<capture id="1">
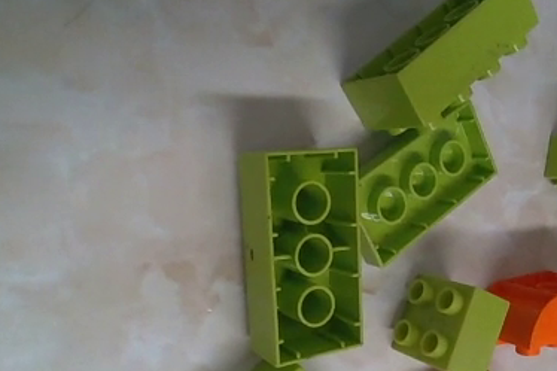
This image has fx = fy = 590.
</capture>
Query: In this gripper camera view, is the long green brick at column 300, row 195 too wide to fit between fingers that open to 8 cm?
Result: No
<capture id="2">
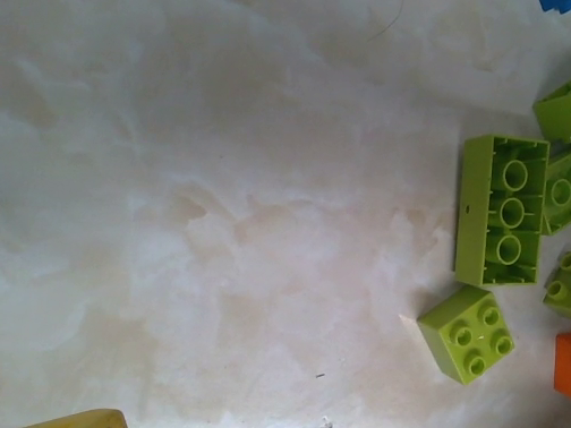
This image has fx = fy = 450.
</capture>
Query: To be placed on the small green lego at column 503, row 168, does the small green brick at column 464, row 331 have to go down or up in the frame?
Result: Up
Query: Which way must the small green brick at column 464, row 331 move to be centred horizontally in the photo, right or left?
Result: Left
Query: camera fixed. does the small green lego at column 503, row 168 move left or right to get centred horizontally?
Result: Left
